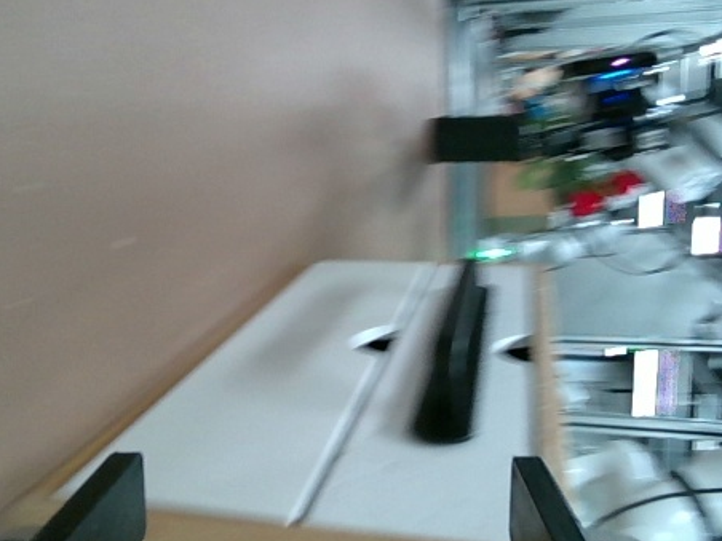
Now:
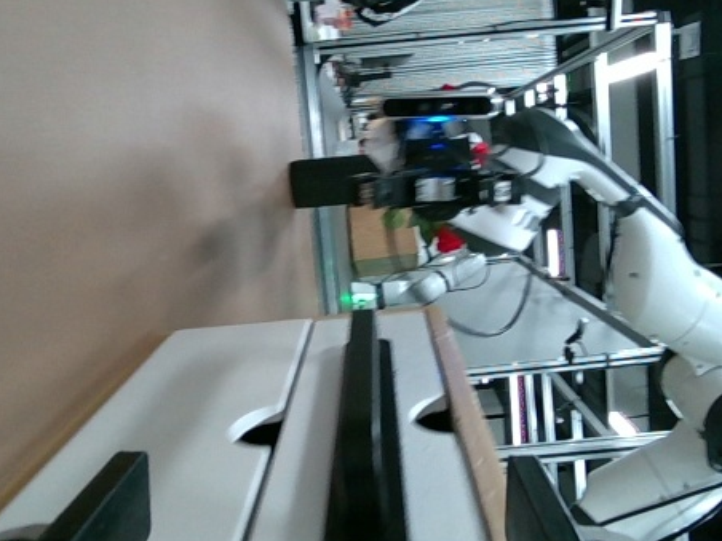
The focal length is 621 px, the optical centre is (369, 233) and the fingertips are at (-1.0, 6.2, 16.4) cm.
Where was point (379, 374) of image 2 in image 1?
[474, 310]
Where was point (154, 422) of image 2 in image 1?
[296, 326]
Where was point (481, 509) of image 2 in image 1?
[537, 414]
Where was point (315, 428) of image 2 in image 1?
[420, 345]
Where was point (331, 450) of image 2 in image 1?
[429, 361]
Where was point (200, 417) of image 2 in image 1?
[330, 327]
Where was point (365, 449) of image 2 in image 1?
[445, 360]
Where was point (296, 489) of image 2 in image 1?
[400, 383]
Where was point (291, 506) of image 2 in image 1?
[394, 393]
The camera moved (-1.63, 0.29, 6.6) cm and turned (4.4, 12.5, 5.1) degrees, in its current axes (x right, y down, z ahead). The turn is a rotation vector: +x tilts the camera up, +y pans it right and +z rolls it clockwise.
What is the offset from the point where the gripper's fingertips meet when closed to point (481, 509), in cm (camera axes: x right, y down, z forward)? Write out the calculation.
In image 1: (537, 414)
Lens distortion: small
Without the rotation = (537, 414) rotated by (-4.4, -12.5, -5.1) degrees = (417, 450)
Parallax in x = 417 − 481 = -64 px
Pixels from centre = 417 − 369 = 48 px
Depth = (focal length × move right − pixels from centre × move ahead) / parallax = (621 × (-1.63) − 48 × 6.6) / (-64) = (-1012.23 − 316.8) / (-64) = -1329.03 / (-64) = 20.8 cm
Right of the camera = (x − centre x) × depth / focal length = (481 − 369) × 20.8 / 621 = 3.8 cm
Down from the camera = (y − centre y) × depth / focal length = (509 − 233) × 20.8 / 621 = 9.2 cm
From the fingertips = (right, down, depth) − fingertips = (3.8, 9.2, 20.8) − (-1.0, 6.2, 16.4) = (4.8, 3.0, 4.4) cm
Would closing now pinch that exact spot? no
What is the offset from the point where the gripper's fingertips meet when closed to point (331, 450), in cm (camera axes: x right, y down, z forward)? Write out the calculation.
In image 1: (429, 361)
Lens distortion: small
Without the rotation = (429, 361) rotated by (-4.4, -12.5, -5.1) degrees = (307, 412)
Parallax in y = 412 − 450 = -38 px
Pixels from centre = 412 − 233 = 179 px
Depth = (focal length × move down − pixels from centre × move ahead) / parallax = (621 × 0.29 − 179 × 6.6) / (-38) = (180.09 − 1181.4) / (-38) = -1001.31 / (-38) = 26.4 cm
Right of the camera = (x − centre x) × depth / focal length = (331 − 369) × 26.4 / 621 = -1.6 cm
Down from the camera = (y − centre y) × depth / focal length = (450 − 233) × 26.4 / 621 = 9.2 cm
From the fingertips = (right, down, depth) − fingertips = (-1.6, 9.2, 26.4) − (-1.0, 6.2, 16.4) = (-0.6, 3.0, 10.0) cm
Would closing now pinch that exact spot? no
